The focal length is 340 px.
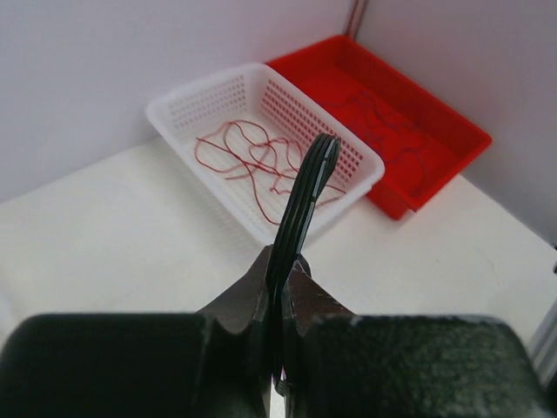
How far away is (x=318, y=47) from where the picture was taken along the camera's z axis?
79.9 centimetres

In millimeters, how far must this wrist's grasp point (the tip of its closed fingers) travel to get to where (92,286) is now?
448

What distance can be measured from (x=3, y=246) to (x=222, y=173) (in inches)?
14.04

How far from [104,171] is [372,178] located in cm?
46.9

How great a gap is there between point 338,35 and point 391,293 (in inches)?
24.82

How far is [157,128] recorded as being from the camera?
1.796 ft

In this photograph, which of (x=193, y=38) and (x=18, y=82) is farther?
(x=193, y=38)

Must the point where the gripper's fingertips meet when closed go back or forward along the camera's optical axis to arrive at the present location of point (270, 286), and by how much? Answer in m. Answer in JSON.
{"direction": "back", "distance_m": 0.051}

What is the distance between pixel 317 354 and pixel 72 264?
0.575 m

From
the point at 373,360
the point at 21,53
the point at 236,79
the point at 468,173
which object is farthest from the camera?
the point at 468,173

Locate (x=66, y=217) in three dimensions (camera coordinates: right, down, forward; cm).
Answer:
(-34.8, 0.5, 54.9)

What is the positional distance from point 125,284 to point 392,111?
0.681m

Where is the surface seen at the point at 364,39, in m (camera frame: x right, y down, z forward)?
(0.207, -0.431, 0.836)

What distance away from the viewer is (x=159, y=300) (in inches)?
19.60

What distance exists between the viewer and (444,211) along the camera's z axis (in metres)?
0.669

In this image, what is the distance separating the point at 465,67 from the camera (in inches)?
27.19

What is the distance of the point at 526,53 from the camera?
0.604 metres

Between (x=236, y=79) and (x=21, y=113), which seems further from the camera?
(x=236, y=79)

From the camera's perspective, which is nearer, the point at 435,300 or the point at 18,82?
the point at 18,82

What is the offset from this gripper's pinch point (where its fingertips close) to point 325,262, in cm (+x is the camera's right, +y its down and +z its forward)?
(7.7, 6.3, 42.0)

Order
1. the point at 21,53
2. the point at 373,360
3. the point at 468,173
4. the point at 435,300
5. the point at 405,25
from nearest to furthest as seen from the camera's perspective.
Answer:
the point at 373,360, the point at 21,53, the point at 435,300, the point at 405,25, the point at 468,173

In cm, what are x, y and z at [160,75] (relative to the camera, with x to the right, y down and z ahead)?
(-20.4, -23.6, 57.6)

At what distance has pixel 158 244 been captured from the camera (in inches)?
21.48

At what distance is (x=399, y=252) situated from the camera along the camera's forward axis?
0.601m

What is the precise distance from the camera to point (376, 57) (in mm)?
801

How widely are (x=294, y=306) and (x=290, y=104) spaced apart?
2.048 feet

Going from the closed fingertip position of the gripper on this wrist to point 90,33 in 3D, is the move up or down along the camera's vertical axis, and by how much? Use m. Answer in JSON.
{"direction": "up", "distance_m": 0.261}
